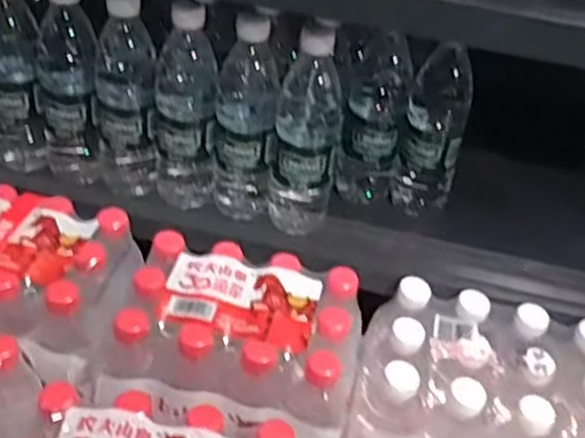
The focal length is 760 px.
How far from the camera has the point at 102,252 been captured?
2.531ft

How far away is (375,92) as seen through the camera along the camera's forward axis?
80.5cm

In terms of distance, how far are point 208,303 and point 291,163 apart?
0.558 feet

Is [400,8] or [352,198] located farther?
[352,198]

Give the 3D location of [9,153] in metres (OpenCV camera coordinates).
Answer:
(-0.335, -0.077, 0.895)

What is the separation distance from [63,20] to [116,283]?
0.28 meters

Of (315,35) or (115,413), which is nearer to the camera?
(115,413)

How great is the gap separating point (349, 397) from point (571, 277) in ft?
0.89

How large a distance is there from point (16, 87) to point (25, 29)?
0.228 ft

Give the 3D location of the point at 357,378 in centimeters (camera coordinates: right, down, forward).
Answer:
(6.6, 16.2, 76.5)

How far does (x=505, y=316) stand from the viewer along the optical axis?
77.4 cm

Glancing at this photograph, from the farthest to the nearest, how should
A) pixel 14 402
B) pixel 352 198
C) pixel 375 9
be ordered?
pixel 352 198 > pixel 375 9 > pixel 14 402

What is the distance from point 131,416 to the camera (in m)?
0.63

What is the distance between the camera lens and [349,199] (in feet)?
2.93

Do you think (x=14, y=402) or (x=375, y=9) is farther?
(x=375, y=9)

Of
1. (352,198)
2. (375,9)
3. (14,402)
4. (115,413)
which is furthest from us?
(352,198)

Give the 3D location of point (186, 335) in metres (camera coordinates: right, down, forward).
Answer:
(-0.098, 0.107, 0.695)

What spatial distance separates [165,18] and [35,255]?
264 mm

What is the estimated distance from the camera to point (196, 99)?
0.77m

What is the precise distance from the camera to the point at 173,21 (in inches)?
28.74

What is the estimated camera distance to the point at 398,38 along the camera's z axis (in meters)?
0.77

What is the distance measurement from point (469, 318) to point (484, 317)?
0.052 feet

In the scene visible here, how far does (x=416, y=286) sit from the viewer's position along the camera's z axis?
0.77 m
